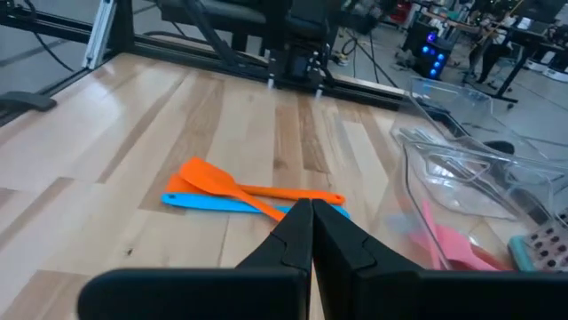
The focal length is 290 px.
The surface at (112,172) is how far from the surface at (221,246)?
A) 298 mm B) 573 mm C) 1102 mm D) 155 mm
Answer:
D
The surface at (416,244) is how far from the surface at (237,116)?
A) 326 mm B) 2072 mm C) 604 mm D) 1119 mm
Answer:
A
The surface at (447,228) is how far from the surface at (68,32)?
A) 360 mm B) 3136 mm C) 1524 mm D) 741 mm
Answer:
D
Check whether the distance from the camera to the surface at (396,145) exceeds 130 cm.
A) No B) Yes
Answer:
A
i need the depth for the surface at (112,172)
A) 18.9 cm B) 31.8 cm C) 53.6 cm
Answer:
B
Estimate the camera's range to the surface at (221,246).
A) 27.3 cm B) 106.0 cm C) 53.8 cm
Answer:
A
